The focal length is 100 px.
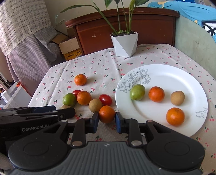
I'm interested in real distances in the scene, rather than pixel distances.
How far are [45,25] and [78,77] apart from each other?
1.567ft

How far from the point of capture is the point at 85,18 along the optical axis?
0.977ft

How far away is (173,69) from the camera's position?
21.9 cm

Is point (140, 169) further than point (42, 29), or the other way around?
point (42, 29)

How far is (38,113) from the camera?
0.109 m

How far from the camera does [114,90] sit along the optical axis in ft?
0.760

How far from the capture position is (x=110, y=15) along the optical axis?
0.293 meters

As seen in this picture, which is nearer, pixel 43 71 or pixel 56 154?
pixel 56 154

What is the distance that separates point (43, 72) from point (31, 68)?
77 millimetres

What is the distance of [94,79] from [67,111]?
13.8 centimetres

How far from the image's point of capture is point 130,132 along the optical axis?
70 millimetres

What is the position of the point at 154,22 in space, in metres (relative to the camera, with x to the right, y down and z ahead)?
(0.202, -0.287, 0.319)

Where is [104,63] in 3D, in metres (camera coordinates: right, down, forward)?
(-0.008, -0.093, 0.337)

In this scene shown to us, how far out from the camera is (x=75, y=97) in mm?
214

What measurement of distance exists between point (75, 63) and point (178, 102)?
1.239 ft

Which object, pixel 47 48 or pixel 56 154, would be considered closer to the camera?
pixel 56 154

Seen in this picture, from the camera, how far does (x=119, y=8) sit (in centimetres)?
27.1
